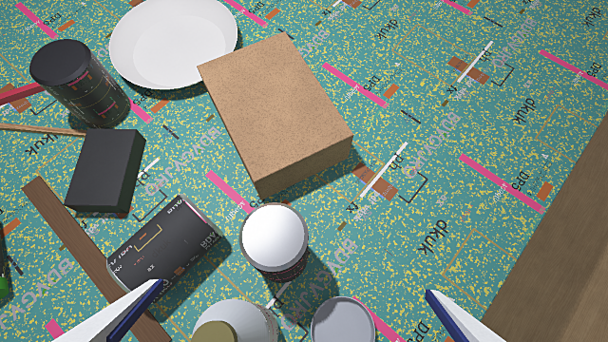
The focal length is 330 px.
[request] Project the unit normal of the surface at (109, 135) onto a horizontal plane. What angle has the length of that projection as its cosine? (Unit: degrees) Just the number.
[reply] 90
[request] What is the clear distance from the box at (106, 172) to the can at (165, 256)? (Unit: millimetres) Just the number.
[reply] 53
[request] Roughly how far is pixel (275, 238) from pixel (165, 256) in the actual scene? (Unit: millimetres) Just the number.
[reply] 134
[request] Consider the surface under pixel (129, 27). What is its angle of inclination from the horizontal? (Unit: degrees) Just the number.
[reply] 47
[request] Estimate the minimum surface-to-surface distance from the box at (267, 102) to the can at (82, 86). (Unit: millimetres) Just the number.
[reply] 121
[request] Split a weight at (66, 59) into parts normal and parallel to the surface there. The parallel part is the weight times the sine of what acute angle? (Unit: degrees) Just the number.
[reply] 0
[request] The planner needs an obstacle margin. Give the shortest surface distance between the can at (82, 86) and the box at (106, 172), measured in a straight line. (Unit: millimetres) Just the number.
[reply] 15
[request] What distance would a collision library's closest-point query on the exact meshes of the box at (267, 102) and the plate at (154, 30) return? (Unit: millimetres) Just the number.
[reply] 9
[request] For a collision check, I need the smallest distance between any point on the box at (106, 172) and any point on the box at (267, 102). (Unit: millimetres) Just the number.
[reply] 111
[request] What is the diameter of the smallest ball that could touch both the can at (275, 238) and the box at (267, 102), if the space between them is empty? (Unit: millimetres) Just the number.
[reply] 47
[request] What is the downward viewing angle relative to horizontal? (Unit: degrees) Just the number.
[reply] 67
